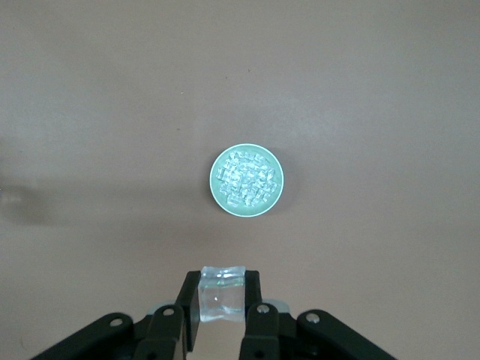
The green bowl — how wide is it in reality?
138 millimeters
I want to know how far the green bowl is from the camera.
544 millimeters
